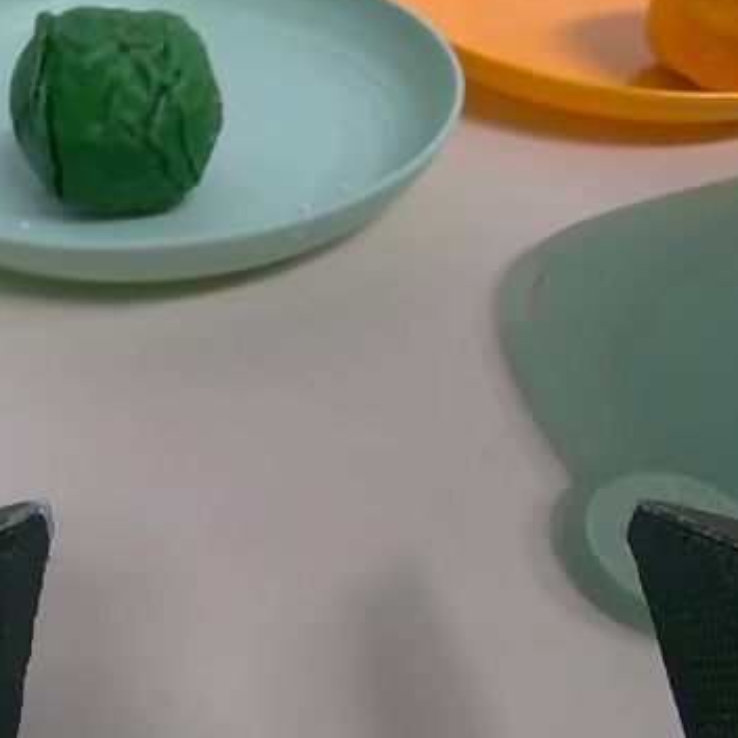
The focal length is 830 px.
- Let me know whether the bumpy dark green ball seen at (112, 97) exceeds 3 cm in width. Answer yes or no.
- Yes.
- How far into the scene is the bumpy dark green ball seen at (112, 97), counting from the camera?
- 21.8 cm.
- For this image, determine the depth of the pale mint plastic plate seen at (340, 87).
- 29.2 cm.
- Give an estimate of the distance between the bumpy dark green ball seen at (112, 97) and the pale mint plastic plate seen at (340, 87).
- 10.6 cm.
